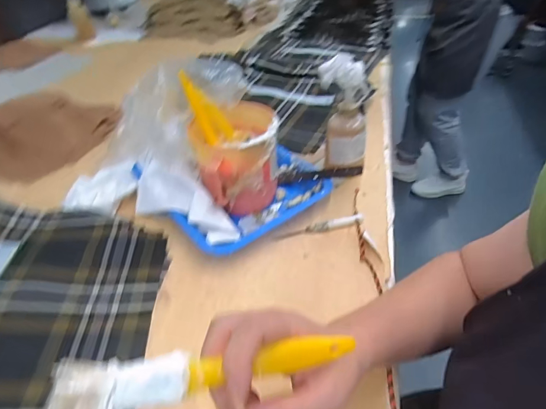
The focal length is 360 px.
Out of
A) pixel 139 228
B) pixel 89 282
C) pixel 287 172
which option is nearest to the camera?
pixel 89 282

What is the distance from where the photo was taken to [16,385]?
0.35 metres

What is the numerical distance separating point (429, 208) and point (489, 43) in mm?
782

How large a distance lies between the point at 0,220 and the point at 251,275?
0.35 metres

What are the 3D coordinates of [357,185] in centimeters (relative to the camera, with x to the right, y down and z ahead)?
(13.2, -3.0, 57.2)

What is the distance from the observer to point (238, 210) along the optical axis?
0.52 m

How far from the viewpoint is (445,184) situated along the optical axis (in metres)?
1.64

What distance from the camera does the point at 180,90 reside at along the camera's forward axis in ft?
1.52

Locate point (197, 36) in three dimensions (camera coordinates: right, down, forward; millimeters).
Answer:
(-246, -552, 1193)

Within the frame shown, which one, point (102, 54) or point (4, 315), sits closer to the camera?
point (4, 315)

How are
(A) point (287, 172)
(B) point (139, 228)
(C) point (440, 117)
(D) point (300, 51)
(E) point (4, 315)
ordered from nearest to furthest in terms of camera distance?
(E) point (4, 315)
(B) point (139, 228)
(A) point (287, 172)
(D) point (300, 51)
(C) point (440, 117)

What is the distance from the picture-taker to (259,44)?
111.2cm

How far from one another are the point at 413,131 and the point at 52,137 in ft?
4.70

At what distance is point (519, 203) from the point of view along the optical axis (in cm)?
180.9

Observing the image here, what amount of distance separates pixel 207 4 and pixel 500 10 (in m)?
0.94

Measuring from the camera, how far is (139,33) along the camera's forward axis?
123.2 cm

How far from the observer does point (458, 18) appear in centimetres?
117.3

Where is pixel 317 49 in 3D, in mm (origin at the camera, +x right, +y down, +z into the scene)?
(128, -439, 1032)

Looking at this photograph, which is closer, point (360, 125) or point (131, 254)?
point (131, 254)

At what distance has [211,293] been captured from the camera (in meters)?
0.44

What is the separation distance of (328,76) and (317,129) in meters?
0.21

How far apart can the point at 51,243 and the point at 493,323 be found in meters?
0.50

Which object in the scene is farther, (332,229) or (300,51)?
(300,51)
